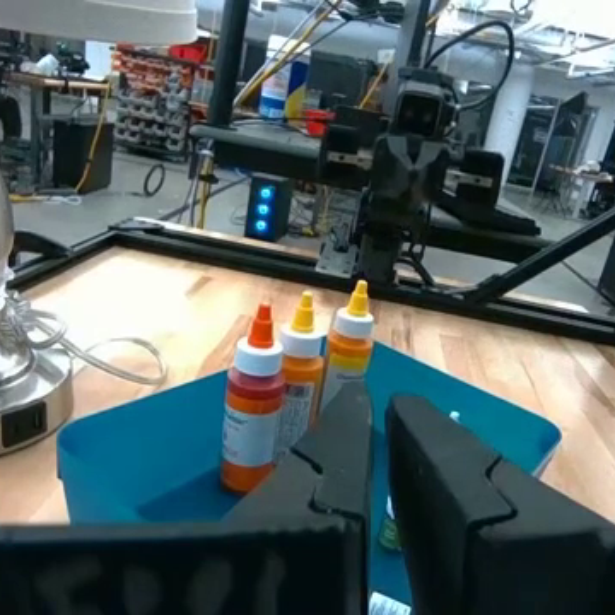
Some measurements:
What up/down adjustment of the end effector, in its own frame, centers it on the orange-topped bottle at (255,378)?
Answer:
down 9.5 cm
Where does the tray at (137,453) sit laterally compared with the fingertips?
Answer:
left 12.6 cm
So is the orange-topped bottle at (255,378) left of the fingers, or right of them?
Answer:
left
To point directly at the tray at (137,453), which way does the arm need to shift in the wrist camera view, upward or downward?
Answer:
down
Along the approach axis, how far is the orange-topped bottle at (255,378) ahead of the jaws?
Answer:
20.3 cm
